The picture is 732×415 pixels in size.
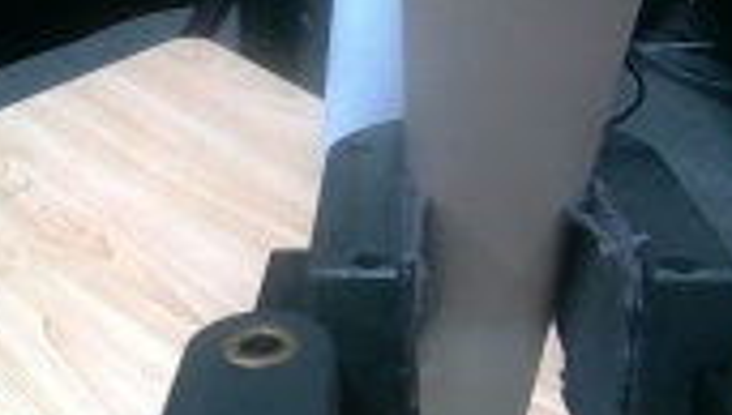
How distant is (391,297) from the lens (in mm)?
76

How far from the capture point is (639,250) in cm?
7.8

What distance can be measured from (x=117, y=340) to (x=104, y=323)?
0.014 m

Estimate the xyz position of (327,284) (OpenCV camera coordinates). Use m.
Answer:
(-0.003, 0.006, 0.076)

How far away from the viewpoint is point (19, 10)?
1.614 m

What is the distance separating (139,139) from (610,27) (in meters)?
0.537

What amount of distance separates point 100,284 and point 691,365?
1.438ft

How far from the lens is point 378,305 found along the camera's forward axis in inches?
3.01

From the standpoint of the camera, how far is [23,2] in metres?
1.609

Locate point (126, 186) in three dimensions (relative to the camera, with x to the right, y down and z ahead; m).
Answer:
(-0.140, -0.013, 0.549)

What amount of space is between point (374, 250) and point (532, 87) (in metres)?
0.019

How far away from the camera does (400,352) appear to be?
0.078 m

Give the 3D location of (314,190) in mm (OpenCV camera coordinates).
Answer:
(-30, -11, 556)

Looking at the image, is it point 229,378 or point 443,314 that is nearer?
point 229,378

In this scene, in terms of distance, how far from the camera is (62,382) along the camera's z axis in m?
0.430

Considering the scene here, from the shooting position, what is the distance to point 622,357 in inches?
3.07

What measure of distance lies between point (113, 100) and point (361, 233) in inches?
22.39

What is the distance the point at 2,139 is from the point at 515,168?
55.0 cm

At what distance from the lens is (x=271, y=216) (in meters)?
0.535
